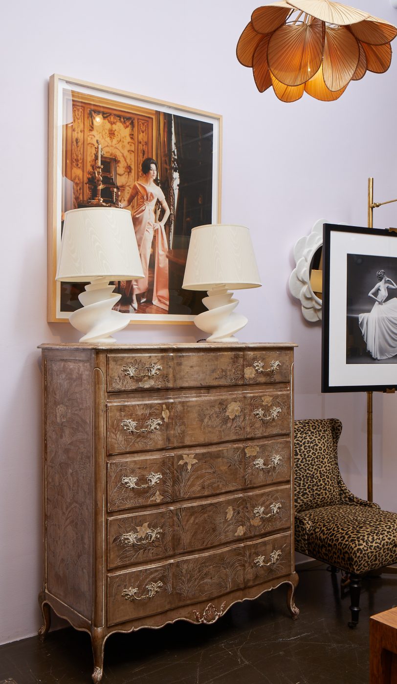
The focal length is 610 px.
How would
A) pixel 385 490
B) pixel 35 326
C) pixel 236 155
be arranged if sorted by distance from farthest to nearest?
1. pixel 385 490
2. pixel 236 155
3. pixel 35 326

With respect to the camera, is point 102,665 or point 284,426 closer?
point 102,665

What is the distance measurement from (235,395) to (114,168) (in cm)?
130

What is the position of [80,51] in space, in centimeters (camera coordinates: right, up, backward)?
(-58, 144, -302)

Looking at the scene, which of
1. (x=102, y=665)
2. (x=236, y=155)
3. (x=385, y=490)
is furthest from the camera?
(x=385, y=490)

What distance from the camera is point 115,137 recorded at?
3.09 metres

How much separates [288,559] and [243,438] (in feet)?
2.29

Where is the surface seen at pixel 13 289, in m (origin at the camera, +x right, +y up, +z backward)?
(-0.86, 0.24, -2.86)

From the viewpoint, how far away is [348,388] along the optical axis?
3.57 meters

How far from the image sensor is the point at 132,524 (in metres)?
2.54

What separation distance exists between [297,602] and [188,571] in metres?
0.95

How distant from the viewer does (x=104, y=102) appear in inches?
120

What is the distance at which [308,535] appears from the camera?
10.7 ft

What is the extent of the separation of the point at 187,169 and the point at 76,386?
1.46 m

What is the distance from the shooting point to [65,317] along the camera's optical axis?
9.61 ft

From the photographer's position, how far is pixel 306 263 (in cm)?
392

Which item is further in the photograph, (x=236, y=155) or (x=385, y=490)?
(x=385, y=490)

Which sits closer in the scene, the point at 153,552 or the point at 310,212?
the point at 153,552

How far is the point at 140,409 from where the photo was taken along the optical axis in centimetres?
256

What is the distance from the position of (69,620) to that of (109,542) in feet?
1.58

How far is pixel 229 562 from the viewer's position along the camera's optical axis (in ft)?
9.27

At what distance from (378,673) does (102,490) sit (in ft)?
3.87

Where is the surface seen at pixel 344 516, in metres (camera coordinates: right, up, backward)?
(0.79, -0.94, -3.30)
